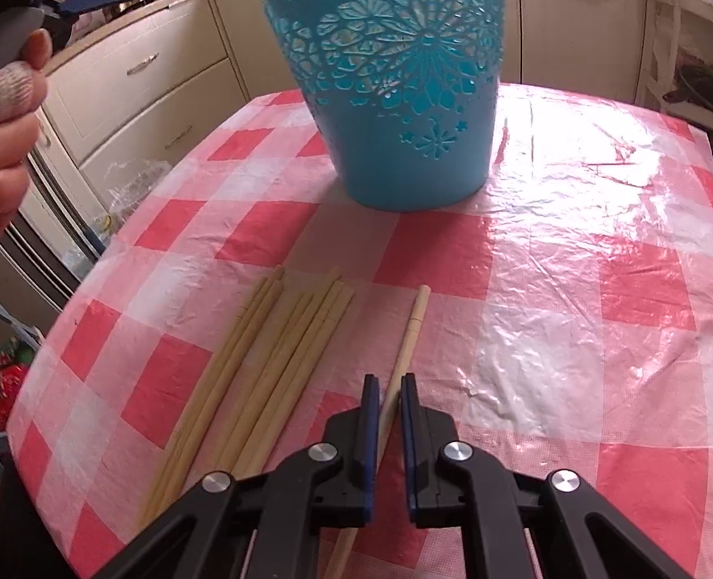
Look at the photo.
The surface at (x=208, y=434) — depth? 134 mm
Which lies at a shorter distance from the camera: the surface at (x=286, y=73) or the surface at (x=337, y=20)? The surface at (x=337, y=20)
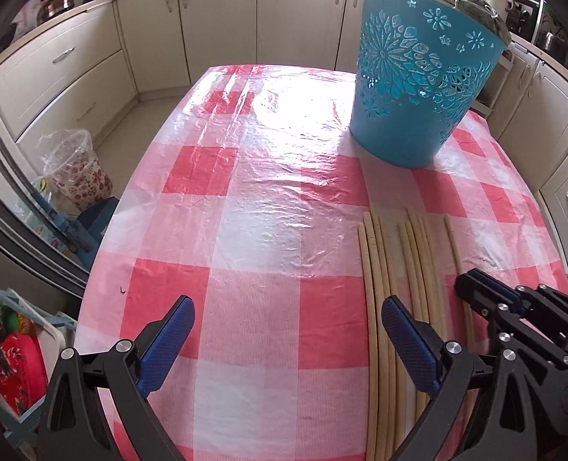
The surface at (x=267, y=369) — depth? 107 mm
Which lies at a shorter distance from the camera: the surface at (x=288, y=414) or the surface at (x=419, y=299)? The surface at (x=288, y=414)
